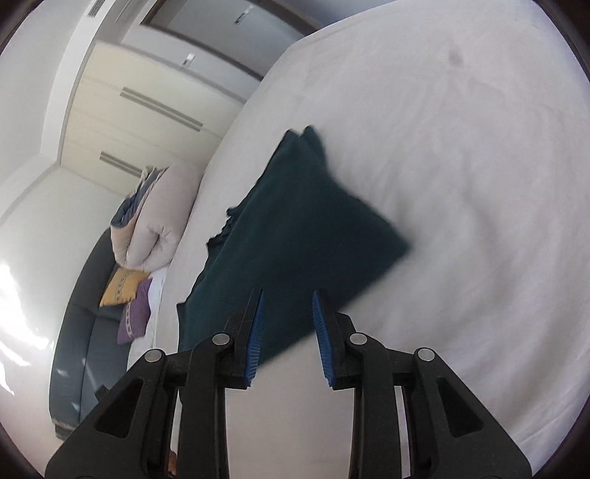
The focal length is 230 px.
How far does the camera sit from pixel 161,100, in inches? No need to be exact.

Close to 75 in.

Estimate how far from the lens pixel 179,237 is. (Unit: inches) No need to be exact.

45 in from the camera.

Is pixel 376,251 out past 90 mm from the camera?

Yes.

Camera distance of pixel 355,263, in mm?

About 179 mm.

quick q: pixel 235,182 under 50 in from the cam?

Yes.

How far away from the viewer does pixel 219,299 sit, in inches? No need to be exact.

Depth: 13 in.

